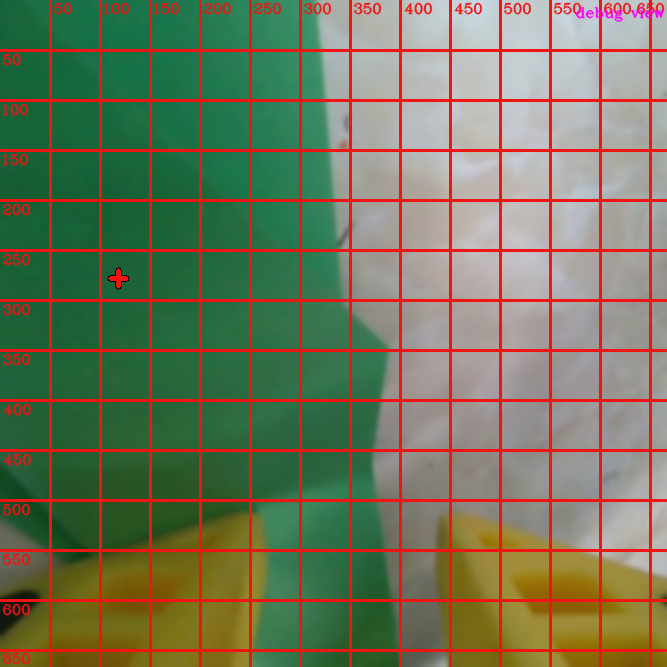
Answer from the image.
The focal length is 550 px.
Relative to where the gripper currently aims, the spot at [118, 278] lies 2.6 cm to the left and 5.1 cm up.
